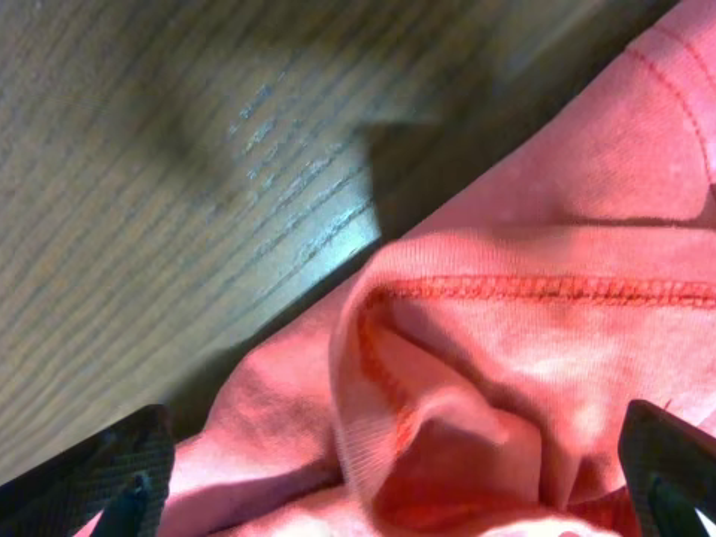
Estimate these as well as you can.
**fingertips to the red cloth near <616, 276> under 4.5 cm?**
no

